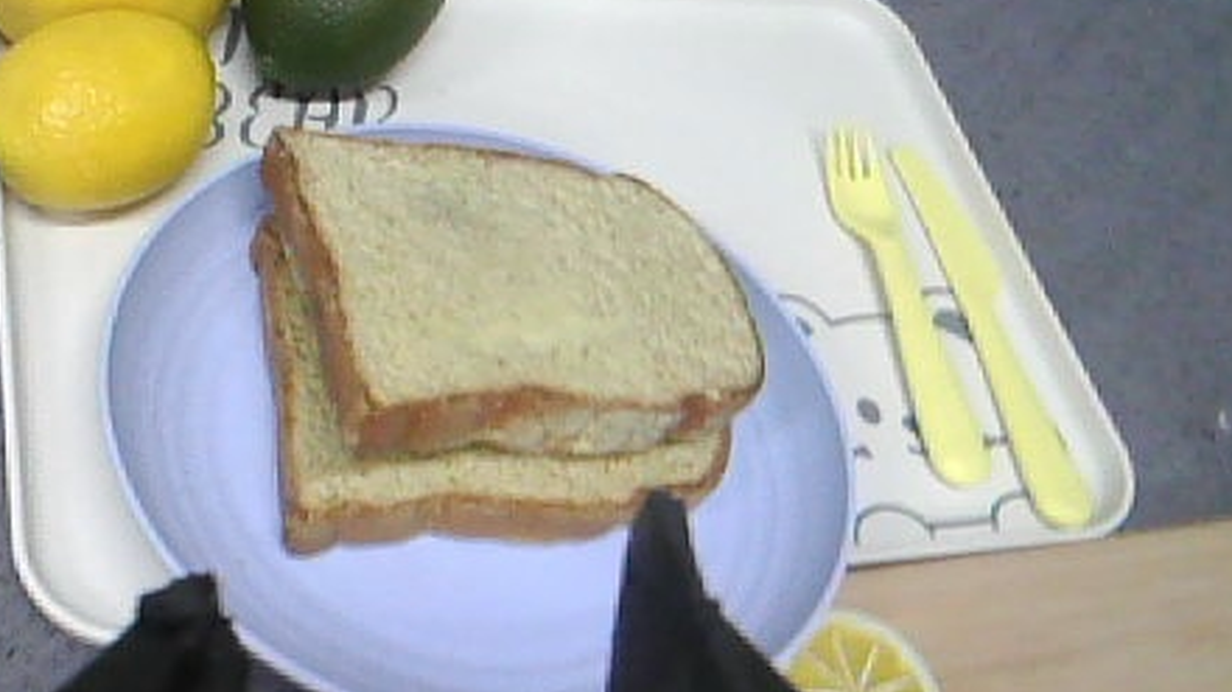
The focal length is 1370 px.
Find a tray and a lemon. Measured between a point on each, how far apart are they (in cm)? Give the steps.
Tray: pixel (707, 85), depth ≈ 54.9 cm
Lemon: pixel (96, 107), depth ≈ 40.5 cm
Difference in the image plane ≈ 20.9 cm
Depth difference = 54.9 - 40.5 = 14.4 cm
Straight-line distance = sqrt(difference in the image plane^2 + depth difference^2) = sqrt(20.9^2 + 14.4^2) = 25.4 cm
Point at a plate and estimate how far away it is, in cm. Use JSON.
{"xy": [438, 637], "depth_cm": 37.2}
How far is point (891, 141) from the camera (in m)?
0.559
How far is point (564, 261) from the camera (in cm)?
39.9
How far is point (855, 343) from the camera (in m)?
0.497
